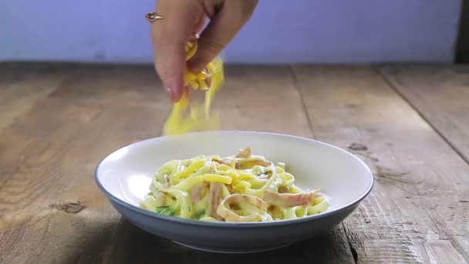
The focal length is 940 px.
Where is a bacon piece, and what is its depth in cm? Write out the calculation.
Position in the image: (288, 198)
Edges: (264, 198), (316, 196)
Apparent size = √((316 - 264)² + (198 - 196)²) = 52 px
Actual size ≈ 4.2 cm
Depth = focal length · actual size / apparent size = 940 · 4.2 / 52 = 75.9 cm
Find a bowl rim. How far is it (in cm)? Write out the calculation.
Position in the image: (235, 223)
Edges: (96, 184), (372, 188)
Apparent size = √((372 - 96)² + (188 - 184)²) = 276 px
Actual size ≈ 19.7 cm
Depth = focal length · actual size / apparent size = 940 · 19.7 / 276 = 67.1 cm
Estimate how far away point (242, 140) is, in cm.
91.4
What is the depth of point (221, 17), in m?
0.891
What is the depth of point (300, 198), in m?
0.749
